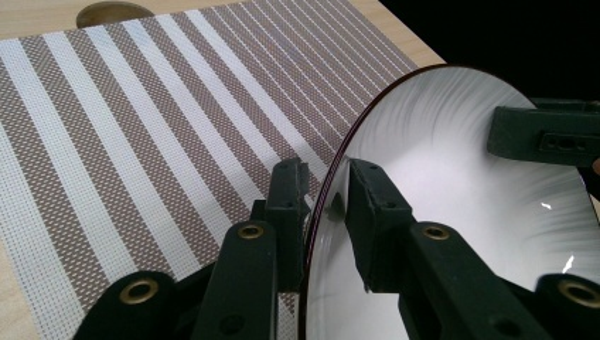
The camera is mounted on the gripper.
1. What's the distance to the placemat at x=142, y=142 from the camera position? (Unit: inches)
around 6.5 inches
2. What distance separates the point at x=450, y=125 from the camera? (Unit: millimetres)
around 146 millimetres
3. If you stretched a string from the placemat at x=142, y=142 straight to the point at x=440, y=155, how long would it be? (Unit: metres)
around 0.154 metres
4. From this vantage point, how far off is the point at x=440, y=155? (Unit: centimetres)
around 14.9 centimetres
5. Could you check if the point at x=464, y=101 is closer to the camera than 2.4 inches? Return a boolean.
false
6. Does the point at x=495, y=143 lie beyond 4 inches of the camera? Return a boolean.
true
